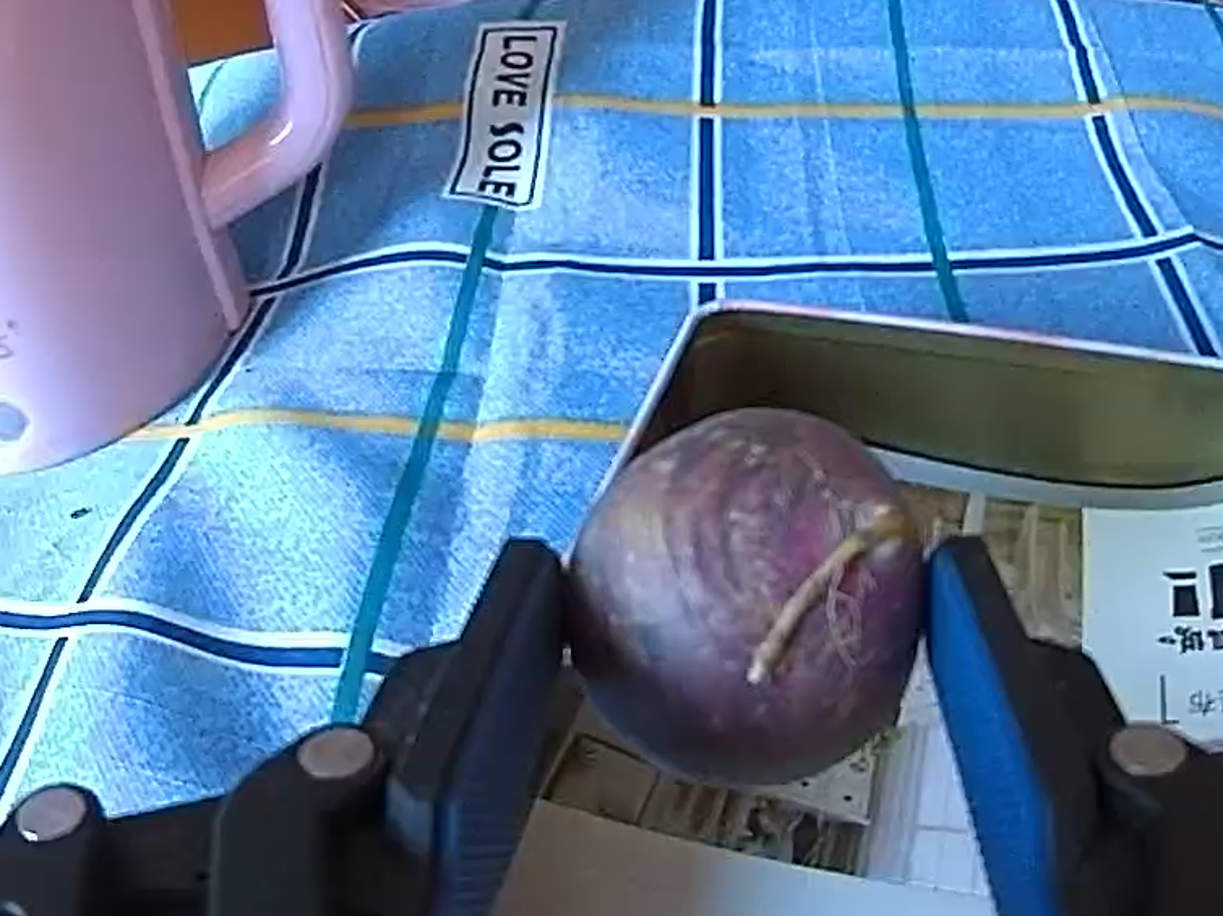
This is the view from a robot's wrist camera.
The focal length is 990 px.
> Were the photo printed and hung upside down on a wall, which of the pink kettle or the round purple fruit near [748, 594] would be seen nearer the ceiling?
the round purple fruit
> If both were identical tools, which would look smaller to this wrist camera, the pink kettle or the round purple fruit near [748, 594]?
the pink kettle
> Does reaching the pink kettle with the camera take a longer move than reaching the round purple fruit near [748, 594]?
yes
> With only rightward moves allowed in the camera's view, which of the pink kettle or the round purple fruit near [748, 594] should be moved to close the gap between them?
the pink kettle
